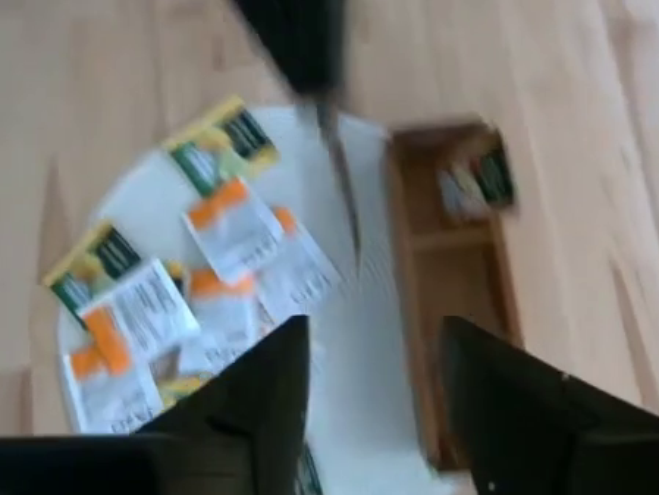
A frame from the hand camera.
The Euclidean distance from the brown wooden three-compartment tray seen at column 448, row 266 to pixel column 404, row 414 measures 0.122 m.
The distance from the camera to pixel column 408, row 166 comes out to 0.396 m.
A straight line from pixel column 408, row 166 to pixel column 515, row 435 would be 0.341 m long.
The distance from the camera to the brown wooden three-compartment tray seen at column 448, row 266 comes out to 0.383 m.
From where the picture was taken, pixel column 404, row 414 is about 0.371 m away.
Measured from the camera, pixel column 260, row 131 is 0.415 m away.
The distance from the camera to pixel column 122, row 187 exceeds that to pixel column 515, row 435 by 0.346 m.
